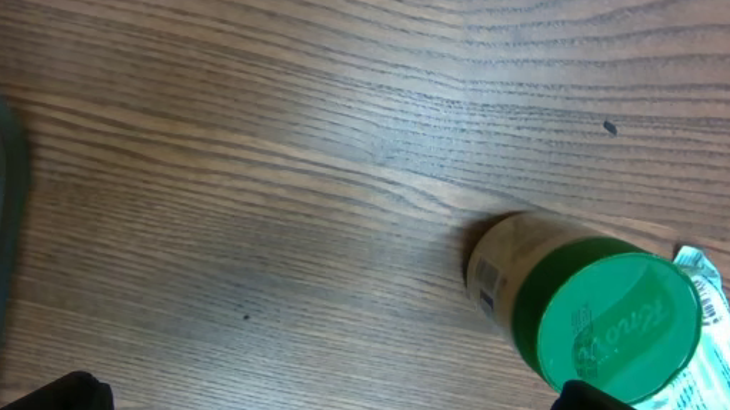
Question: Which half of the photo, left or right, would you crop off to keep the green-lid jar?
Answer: left

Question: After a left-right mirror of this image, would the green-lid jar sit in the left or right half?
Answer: left

